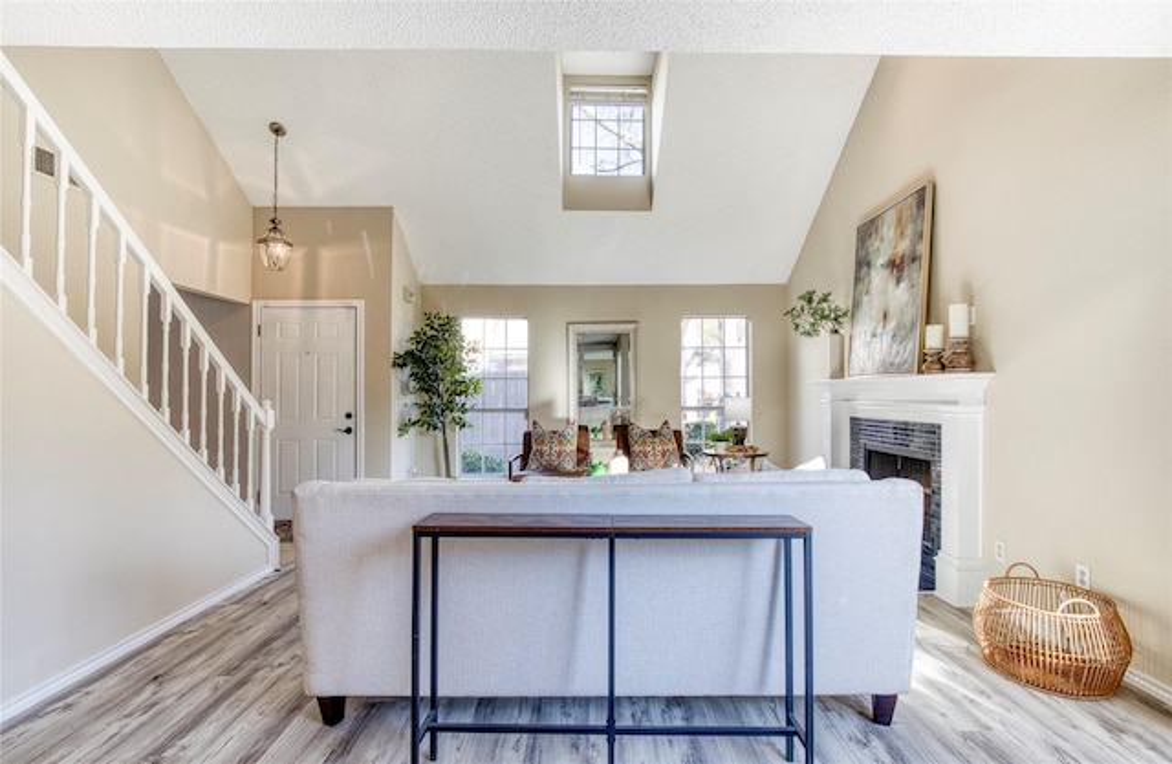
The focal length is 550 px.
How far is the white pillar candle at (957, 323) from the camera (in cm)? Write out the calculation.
Endpoints: (959, 303), (959, 338)
True span ≈ 20.7 cm
Apparent span = 338 - 303 = 35 px
Depth = focal length · true span / apparent span = 550 · 20.7 / 35 = 325.3 cm
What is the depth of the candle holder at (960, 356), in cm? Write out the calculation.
Endpoints: (959, 337), (959, 372)
True span ≈ 20.3 cm
Apparent span = 372 - 337 = 35 px
Depth = focal length · true span / apparent span = 550 · 20.3 / 35 = 319.0 cm
